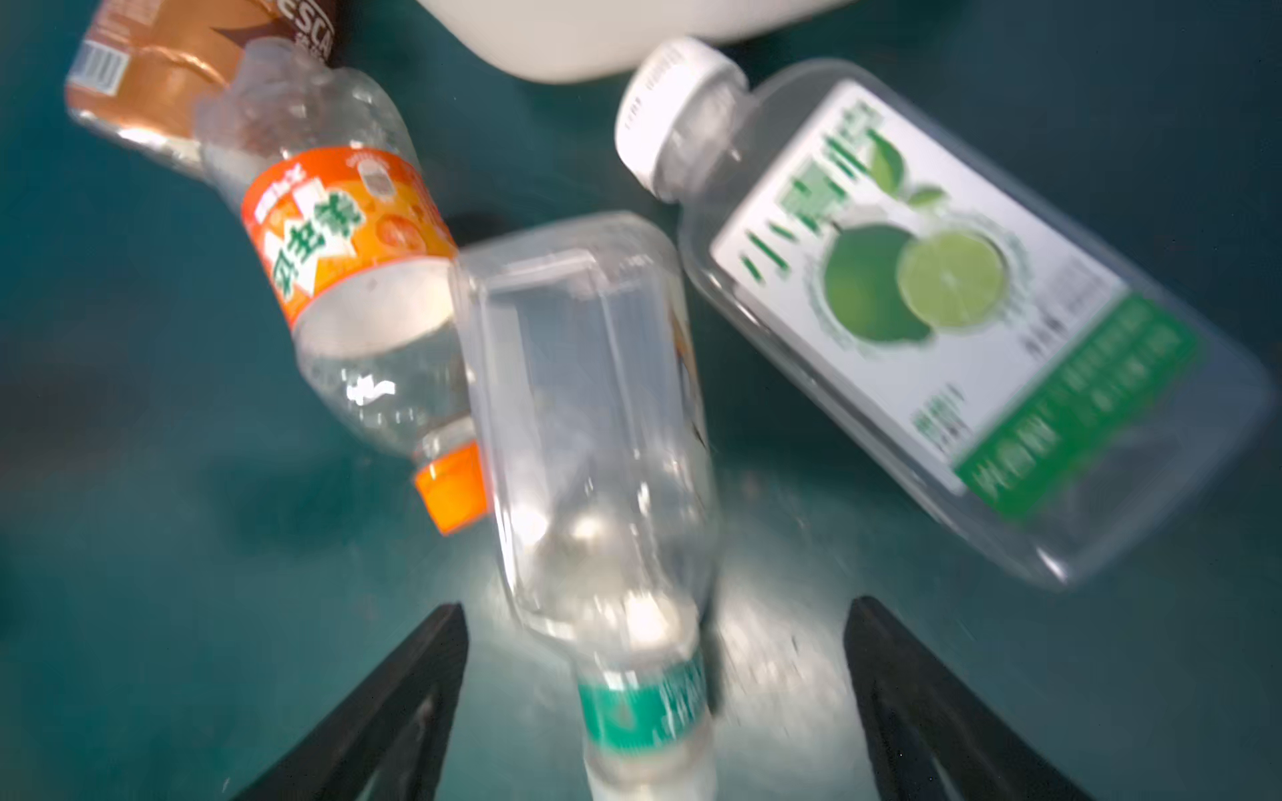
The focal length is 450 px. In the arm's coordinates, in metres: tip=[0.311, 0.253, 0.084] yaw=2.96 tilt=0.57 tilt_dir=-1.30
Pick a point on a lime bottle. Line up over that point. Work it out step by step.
Lime bottle: pixel (923, 305)
Going straight down, the gripper lands at: (660, 590)
Gap right in the image: about 0.061 m
Gap up in the image: about 0.064 m
Image right, in the arm's axes = (cos(yaw), sin(yaw)) = (cos(2.96), sin(2.96)) = (-0.984, 0.181)
Image up, in the arm's axes = (-sin(yaw), cos(yaw)) = (-0.181, -0.984)
Move = gap right * image right + gap up * image up = 0.061 * (-0.984, 0.181) + 0.064 * (-0.181, -0.984) = (-0.072, -0.052) m
New position = tip + move = (0.311, 0.253) + (-0.072, -0.052) = (0.239, 0.201) m
Distance to move = sqrt((-0.072)^2 + (-0.052)^2) = 0.089 m
Lined up to begin with (within 0.02 m)? 0.089 >= 0.02, so no
